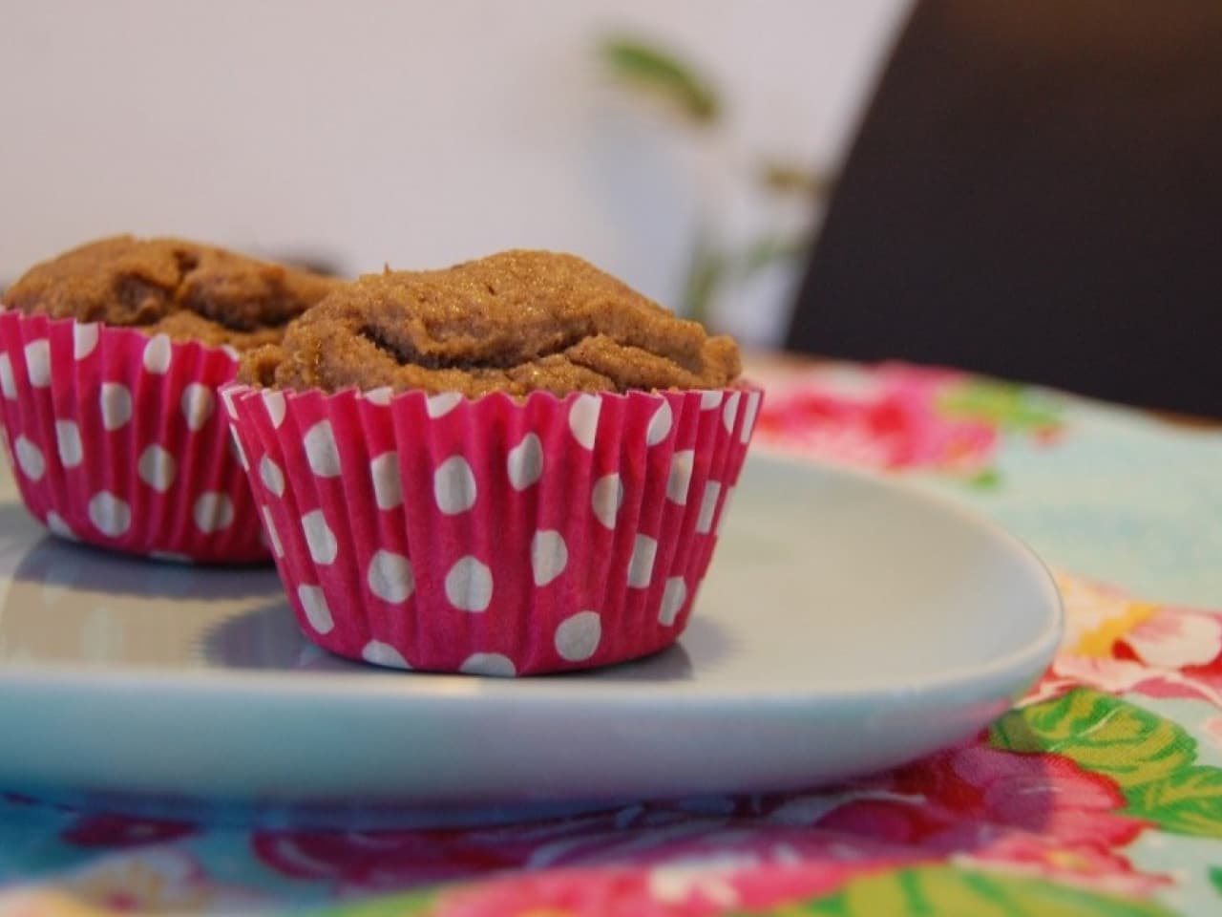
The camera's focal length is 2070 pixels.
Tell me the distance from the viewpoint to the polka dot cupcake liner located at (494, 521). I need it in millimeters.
291 millimetres

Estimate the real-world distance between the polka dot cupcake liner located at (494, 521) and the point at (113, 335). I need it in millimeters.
74 millimetres

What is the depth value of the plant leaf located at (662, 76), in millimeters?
823 millimetres

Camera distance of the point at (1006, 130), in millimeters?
613 millimetres

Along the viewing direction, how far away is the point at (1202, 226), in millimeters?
567 millimetres

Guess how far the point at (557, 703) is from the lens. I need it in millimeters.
252 millimetres

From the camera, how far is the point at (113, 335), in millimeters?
322 millimetres

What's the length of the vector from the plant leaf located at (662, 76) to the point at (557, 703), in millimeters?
600 millimetres

